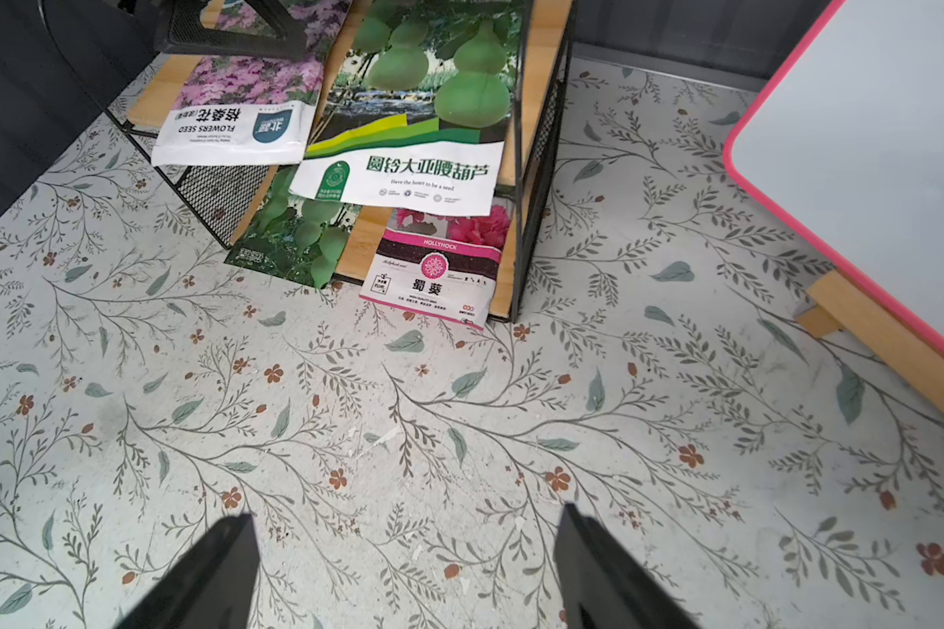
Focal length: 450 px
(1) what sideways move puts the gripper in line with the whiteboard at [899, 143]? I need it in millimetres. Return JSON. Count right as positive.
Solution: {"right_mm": 285}
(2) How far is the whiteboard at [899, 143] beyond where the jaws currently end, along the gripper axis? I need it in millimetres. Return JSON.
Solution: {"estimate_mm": 209}
